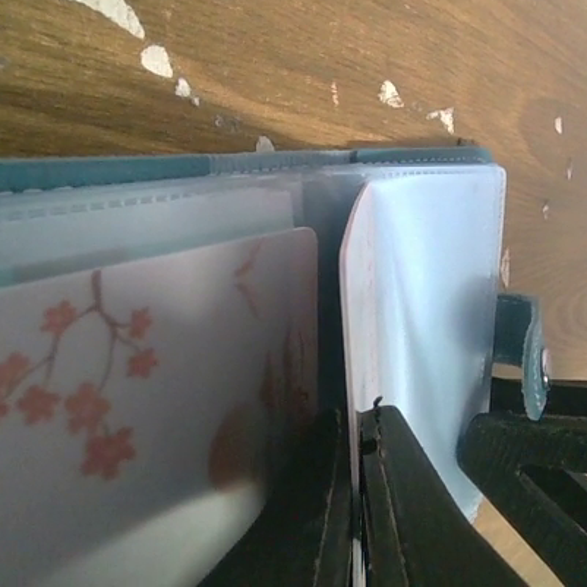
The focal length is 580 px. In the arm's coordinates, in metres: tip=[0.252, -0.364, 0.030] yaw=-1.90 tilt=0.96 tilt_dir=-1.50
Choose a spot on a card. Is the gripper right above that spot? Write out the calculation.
Card: pixel (120, 407)
Spot straight below the gripper: (273, 417)
Error right in the picture ≈ -0.034 m
Error up in the picture ≈ 0.015 m
Picture right, in the arm's axes = (cos(yaw), sin(yaw)) = (cos(-1.90), sin(-1.90)) = (-0.323, -0.946)
Picture up, in the arm's axes = (-sin(yaw), cos(yaw)) = (0.946, -0.323)
Move = error right × picture right + error up × picture up = -0.034 × (-0.323, -0.946) + 0.015 × (0.946, -0.323) = (0.025, 0.027) m
Goal = tip + move = (0.252, -0.364) + (0.025, 0.027) = (0.277, -0.337) m
Length of the move = √(0.025² + 0.027²) = 0.037 m
Lined up (within 0.02 m)? 0.037 ≥ 0.02, so no
